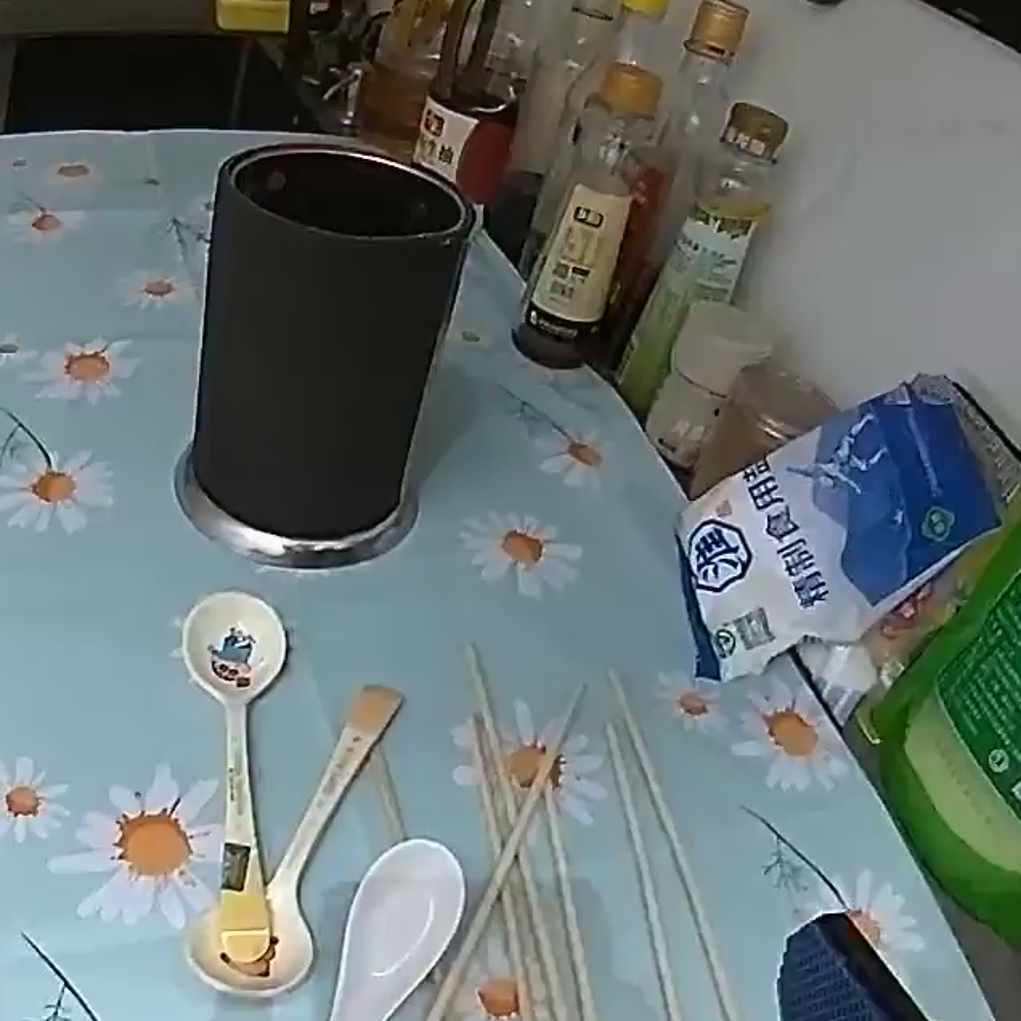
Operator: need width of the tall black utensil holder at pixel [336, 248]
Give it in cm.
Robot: 9.6 cm
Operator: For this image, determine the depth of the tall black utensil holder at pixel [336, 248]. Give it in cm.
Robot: 34.3 cm
